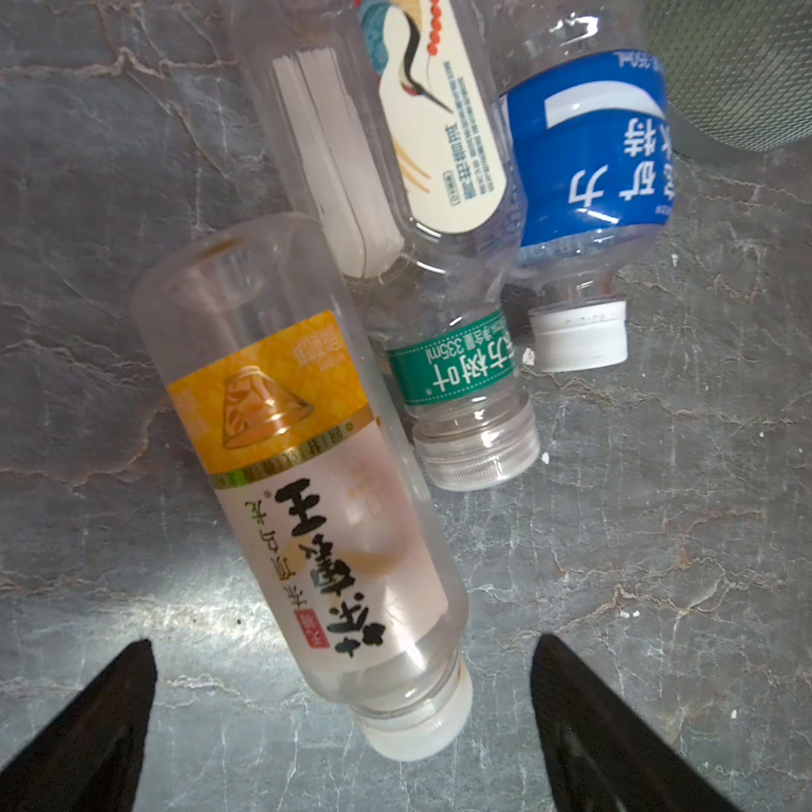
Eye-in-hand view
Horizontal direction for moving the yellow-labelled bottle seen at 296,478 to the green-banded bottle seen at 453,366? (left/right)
right
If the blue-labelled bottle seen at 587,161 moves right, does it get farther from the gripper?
Yes
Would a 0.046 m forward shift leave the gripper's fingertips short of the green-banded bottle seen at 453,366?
Yes
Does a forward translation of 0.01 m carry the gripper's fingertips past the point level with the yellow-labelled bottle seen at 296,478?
No
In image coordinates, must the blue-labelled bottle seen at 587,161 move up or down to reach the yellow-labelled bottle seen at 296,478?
down
